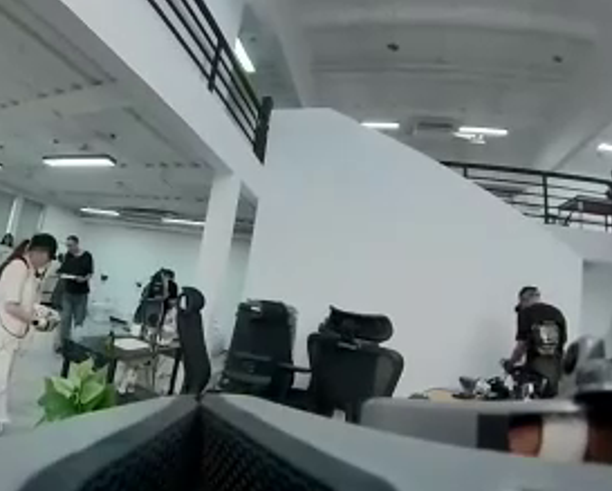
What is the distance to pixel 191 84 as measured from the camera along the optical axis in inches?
99.24

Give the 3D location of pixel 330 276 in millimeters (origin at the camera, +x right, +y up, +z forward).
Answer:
(305, -382, 4246)

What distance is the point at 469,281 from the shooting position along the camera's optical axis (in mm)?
4175

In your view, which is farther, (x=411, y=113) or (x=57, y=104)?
(x=411, y=113)

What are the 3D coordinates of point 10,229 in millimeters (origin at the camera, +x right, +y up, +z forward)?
(-5081, 264, 4406)

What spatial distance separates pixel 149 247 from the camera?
228.98 inches

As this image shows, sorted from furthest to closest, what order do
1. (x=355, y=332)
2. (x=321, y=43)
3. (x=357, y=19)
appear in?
(x=321, y=43) > (x=357, y=19) > (x=355, y=332)

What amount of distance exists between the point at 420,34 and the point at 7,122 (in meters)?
6.688

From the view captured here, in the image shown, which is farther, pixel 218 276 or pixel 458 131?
pixel 458 131

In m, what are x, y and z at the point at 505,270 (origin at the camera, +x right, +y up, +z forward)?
(2.476, -0.302, 4.179)

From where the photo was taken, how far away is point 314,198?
4.474 m

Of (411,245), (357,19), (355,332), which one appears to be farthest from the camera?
(357,19)

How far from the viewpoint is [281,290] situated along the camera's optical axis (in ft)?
13.911

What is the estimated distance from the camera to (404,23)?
554.7 cm

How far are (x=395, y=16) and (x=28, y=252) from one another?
21.198 feet

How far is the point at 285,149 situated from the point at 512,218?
308.3 centimetres

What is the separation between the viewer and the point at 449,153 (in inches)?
358.53

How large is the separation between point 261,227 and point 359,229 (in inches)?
49.32

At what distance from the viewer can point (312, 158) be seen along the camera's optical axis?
4.595 m

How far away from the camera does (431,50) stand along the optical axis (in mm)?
6136

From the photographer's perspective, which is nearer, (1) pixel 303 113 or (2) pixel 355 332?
(2) pixel 355 332

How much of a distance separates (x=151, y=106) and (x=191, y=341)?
1.736 m

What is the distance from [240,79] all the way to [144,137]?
57.51 inches
